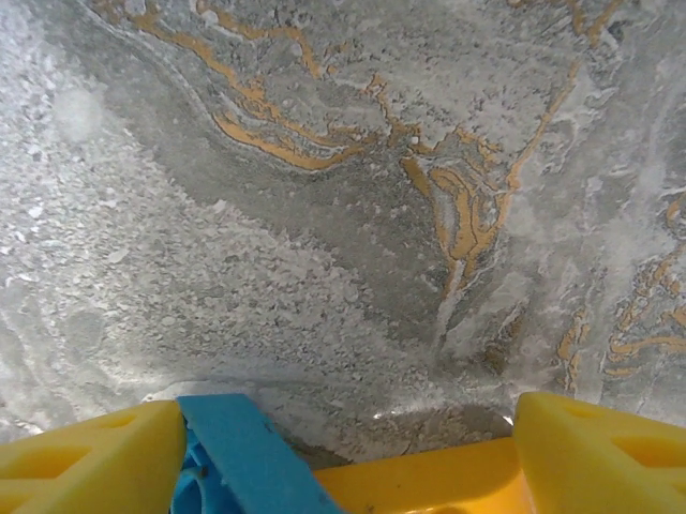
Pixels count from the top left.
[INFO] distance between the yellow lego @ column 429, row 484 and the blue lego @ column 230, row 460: 2 inches
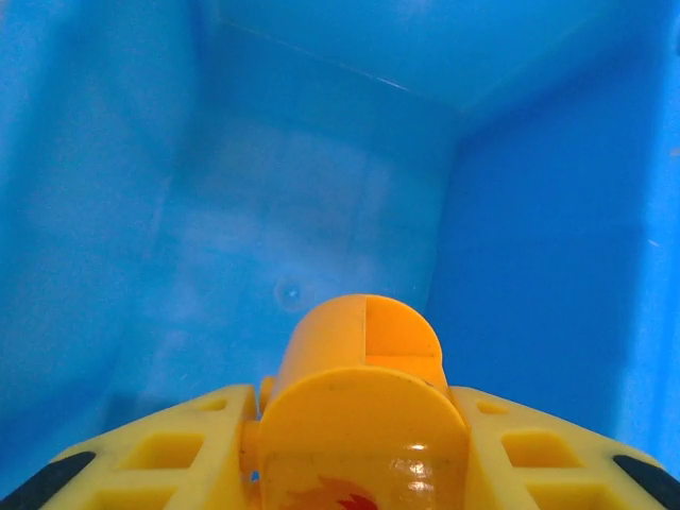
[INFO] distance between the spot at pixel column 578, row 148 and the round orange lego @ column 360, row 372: 4 inches
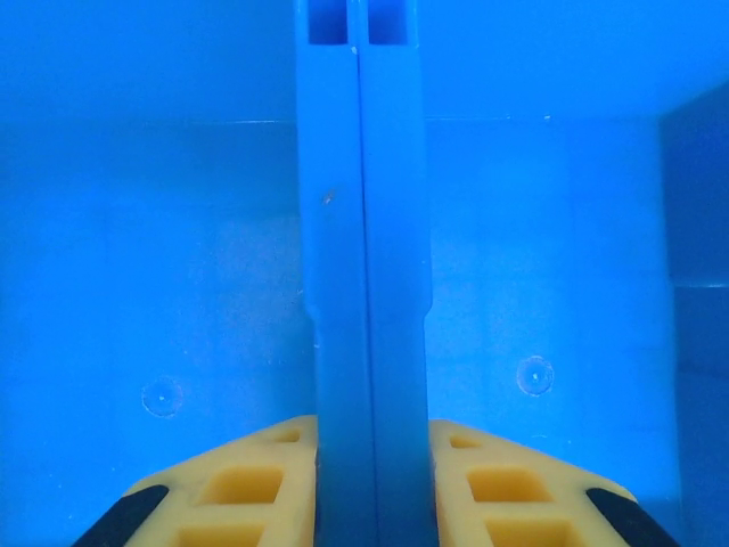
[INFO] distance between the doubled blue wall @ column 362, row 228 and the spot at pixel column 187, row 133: 5 inches
